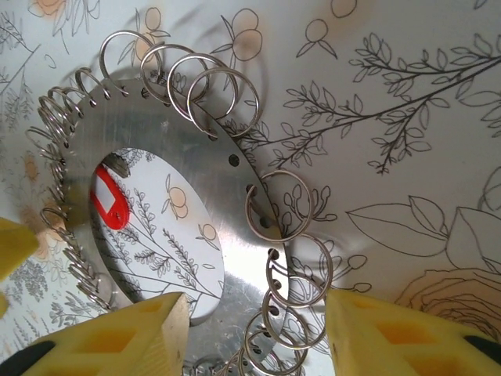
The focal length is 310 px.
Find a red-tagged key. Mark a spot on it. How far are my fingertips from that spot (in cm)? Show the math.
Where the fingertips would meet: pixel (256, 304), depth ≈ 9.3 cm
Red-tagged key: pixel (113, 211), depth ≈ 15.3 cm
Ahead = object depth - fingertip depth = 15.3 - 9.3 = 6.0 cm
Right of the fingertips ≈ -7.1 cm
Down from the fingertips ≈ -2.4 cm
Distance = √(ahead² + right² + down²) = √(6.0² + (-7.1)² + (-2.4)²) = 9.6 cm
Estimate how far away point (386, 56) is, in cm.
7.6
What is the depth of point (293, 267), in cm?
10.5
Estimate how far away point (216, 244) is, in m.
0.12
